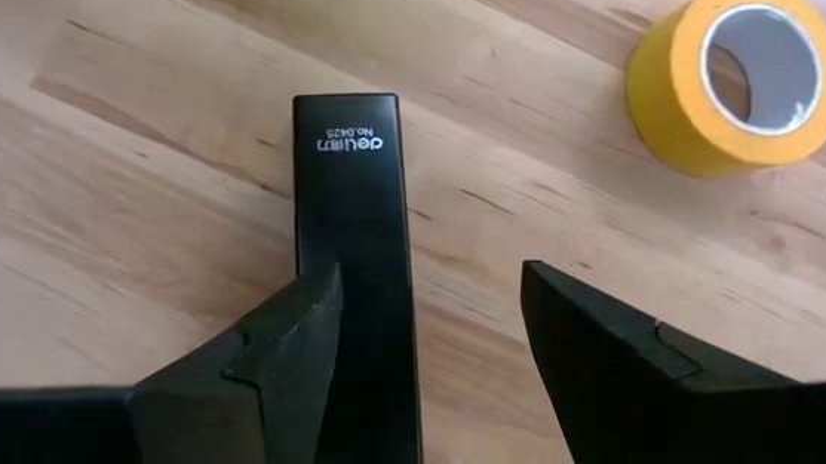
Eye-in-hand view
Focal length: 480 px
### Suppose the yellow tape roll at 739,71 was accidentally set down in the black stapler at 352,227's spot. To return it, should it go right or left in this view?
Right

### Once the picture is rotated 180 degrees, which would have the larger top-origin y pixel value, the yellow tape roll at 739,71 or the black stapler at 352,227?
The yellow tape roll

### Advising a photographer using on-camera flash on two matching objects: which risks being overexposed, the black stapler at 352,227 or the yellow tape roll at 739,71?
The black stapler

### Would the test x > width / 2 evaluate to true for the yellow tape roll at 739,71?
Yes

